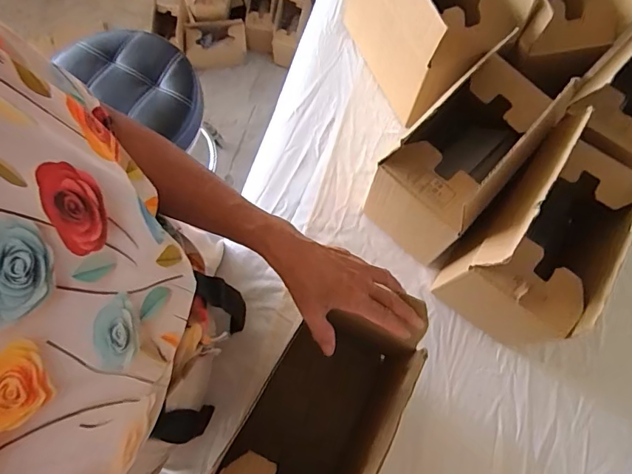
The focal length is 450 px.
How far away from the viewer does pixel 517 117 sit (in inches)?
23.09

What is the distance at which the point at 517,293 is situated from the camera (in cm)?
50.7

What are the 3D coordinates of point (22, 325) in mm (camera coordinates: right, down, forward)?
(-133, 40, 204)

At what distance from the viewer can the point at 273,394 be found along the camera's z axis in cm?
65.7

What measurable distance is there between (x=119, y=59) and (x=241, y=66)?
0.62m

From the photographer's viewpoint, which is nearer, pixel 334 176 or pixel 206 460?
pixel 206 460

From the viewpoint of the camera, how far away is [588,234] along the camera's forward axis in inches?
28.30

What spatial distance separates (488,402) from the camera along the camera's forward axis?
2.117 ft

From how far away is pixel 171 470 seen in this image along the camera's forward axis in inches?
23.14

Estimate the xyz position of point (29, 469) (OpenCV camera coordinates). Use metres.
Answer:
(-0.129, 0.104, 0.203)

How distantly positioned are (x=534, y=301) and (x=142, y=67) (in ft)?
2.86

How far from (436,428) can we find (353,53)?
622 mm

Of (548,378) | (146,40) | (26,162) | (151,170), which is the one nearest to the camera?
(26,162)

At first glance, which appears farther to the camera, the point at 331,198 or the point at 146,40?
the point at 146,40

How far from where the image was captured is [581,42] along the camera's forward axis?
2.013 feet

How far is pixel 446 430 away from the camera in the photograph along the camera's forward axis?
631 millimetres

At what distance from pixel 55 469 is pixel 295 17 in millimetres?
1478

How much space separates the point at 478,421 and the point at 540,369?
121 millimetres

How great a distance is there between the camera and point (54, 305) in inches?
8.72

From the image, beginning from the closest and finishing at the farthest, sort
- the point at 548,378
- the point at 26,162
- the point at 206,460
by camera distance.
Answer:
the point at 26,162 → the point at 206,460 → the point at 548,378

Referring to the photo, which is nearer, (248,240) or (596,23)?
(248,240)

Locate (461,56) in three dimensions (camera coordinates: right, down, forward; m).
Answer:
(0.199, -0.246, 0.616)

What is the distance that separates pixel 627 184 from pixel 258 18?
4.023 feet
